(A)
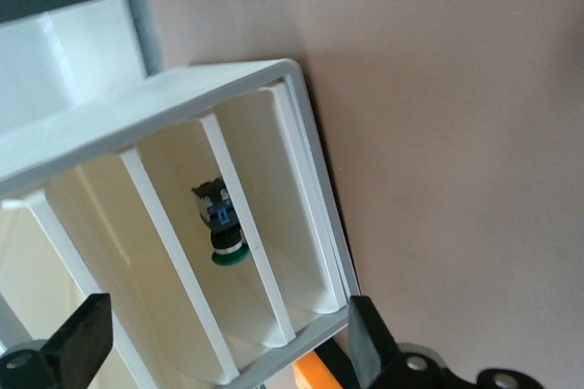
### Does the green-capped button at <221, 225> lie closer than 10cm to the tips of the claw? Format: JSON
{"result": false}

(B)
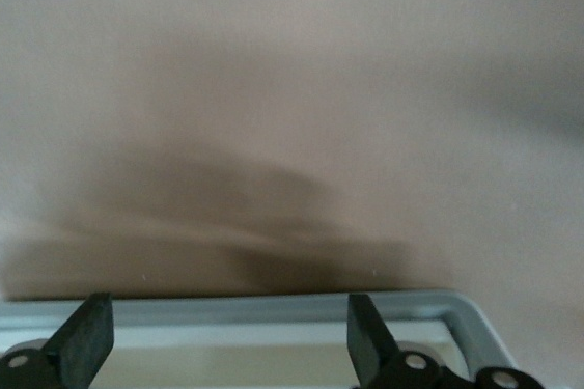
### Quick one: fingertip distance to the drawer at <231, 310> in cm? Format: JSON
{"result_cm": 4.9}

